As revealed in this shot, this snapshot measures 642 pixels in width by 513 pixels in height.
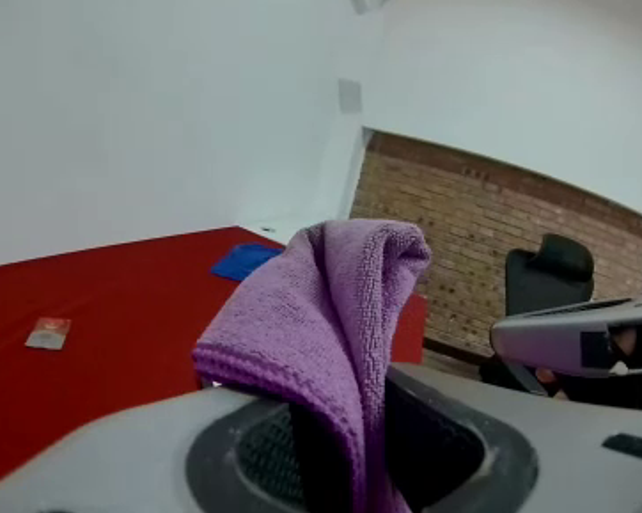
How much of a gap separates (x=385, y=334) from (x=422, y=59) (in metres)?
1.972

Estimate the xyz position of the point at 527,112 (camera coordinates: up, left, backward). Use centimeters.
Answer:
(89.0, -128.1, -124.0)

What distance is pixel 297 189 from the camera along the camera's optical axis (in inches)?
58.22

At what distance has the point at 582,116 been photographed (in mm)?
1096

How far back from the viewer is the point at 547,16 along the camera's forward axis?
102.0 cm

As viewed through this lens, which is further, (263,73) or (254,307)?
(263,73)

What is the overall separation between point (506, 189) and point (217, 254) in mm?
1776

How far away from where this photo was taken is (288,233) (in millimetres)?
1221

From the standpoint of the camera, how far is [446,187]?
168.4 centimetres

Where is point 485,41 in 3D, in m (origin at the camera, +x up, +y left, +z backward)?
(1.404, -1.048, -1.232)

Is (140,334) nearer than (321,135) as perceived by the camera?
Yes

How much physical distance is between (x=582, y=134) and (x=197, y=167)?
83.88 inches

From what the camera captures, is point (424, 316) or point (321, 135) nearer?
point (424, 316)

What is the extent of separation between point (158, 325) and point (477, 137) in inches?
70.93

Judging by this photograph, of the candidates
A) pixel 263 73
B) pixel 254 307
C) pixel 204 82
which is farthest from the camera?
pixel 263 73

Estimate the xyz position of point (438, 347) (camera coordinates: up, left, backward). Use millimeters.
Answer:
(-724, -903, -1929)

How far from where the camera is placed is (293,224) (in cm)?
139.4

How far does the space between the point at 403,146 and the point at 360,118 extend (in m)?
0.370

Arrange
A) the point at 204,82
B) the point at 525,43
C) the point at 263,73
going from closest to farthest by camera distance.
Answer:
1. the point at 204,82
2. the point at 263,73
3. the point at 525,43

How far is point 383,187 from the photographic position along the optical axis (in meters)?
1.855

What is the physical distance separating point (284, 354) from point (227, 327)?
0.073 ft

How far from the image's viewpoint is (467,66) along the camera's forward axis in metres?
1.317

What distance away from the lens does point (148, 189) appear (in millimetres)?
701
